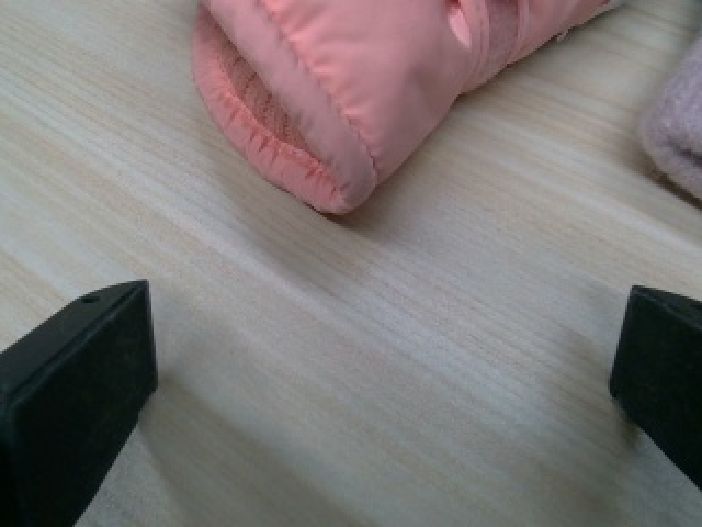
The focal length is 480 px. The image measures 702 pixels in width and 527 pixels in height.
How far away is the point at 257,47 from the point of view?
79 mm

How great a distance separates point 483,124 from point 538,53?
0.108ft

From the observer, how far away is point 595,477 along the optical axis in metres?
0.09

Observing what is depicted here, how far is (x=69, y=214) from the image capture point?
0.367ft

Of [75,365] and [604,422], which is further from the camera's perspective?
[604,422]

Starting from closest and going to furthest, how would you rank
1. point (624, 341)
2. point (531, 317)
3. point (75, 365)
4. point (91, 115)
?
point (75, 365)
point (624, 341)
point (531, 317)
point (91, 115)

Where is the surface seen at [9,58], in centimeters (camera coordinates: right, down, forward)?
(-9.9, -5.9, 13.4)

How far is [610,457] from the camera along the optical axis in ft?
0.30

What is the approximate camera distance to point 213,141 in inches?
4.81

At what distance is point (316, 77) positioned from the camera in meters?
0.08

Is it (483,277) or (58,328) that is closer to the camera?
(58,328)

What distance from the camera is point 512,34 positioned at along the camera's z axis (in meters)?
0.11

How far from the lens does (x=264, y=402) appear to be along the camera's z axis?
0.309 ft

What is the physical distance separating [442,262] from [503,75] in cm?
6.2

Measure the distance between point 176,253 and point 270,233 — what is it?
0.02m

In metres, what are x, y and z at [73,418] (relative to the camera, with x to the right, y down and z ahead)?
(-0.036, 0.020, 0.061)

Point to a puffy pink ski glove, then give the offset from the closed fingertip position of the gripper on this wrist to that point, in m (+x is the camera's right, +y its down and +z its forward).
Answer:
(387, 77), offset (0.002, -0.040, -0.027)

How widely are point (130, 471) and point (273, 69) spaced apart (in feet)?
0.26
